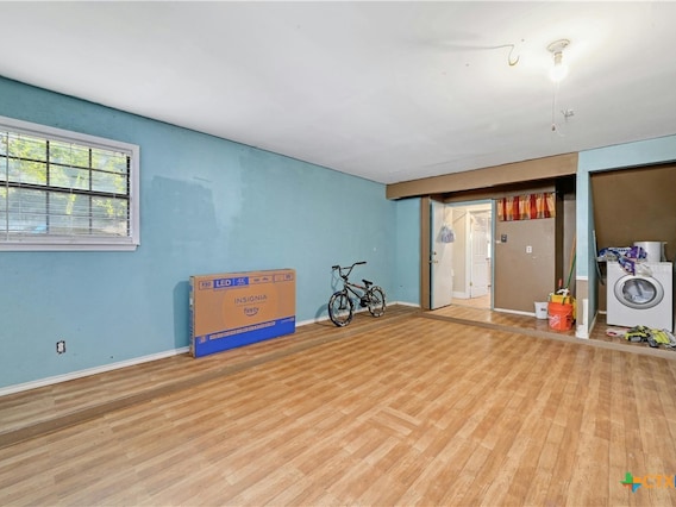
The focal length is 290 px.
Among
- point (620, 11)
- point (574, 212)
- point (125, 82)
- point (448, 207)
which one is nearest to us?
point (620, 11)

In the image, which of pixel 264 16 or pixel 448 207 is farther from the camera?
pixel 448 207

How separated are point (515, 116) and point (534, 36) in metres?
1.25

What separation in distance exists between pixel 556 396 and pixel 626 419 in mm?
448

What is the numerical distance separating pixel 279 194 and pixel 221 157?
93 centimetres

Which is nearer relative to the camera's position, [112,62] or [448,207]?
[112,62]

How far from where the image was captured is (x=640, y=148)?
358cm

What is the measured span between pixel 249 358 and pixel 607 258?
547 cm

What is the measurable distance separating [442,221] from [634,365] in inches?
148

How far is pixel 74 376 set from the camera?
273cm

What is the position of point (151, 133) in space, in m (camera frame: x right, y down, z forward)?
(-2.01, -1.30, 3.17)

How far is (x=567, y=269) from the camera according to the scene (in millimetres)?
5230

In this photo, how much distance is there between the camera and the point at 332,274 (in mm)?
5134

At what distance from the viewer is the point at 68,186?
8.89ft

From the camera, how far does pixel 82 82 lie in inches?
96.2

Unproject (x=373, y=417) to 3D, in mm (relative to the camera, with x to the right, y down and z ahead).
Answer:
(277, 1280, 2264)

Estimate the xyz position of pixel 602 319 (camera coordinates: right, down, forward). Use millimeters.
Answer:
(4539, 1131, 4905)

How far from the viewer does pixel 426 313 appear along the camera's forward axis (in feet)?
18.3

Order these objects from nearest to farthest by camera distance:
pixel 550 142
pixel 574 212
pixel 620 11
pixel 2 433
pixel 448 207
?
pixel 620 11, pixel 2 433, pixel 550 142, pixel 574 212, pixel 448 207

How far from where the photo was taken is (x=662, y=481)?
1.61 m

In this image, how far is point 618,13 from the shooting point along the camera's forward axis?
5.29 ft

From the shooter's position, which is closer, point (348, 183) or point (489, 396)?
point (489, 396)

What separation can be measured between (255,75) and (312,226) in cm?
270
